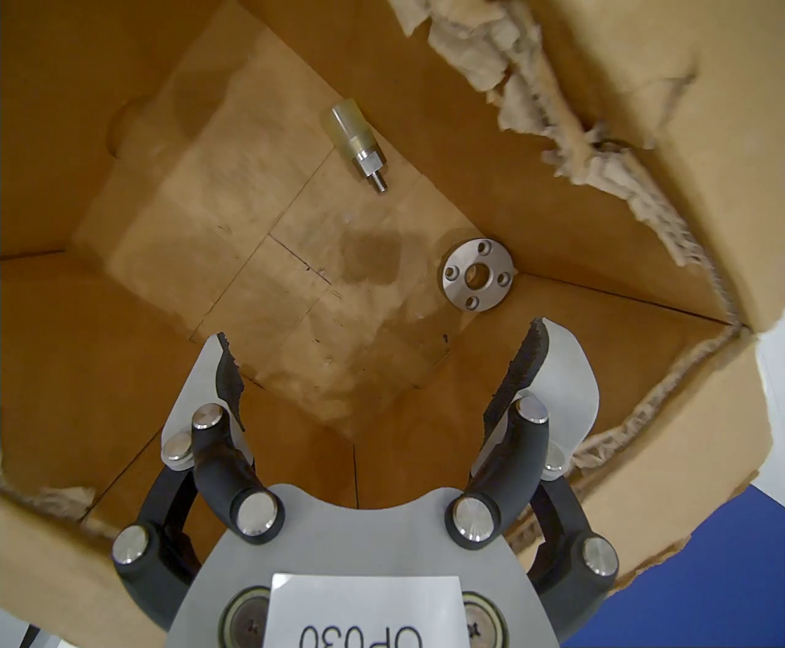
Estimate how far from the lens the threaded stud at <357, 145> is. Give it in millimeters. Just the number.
193
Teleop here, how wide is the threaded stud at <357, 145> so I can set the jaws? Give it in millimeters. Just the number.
23
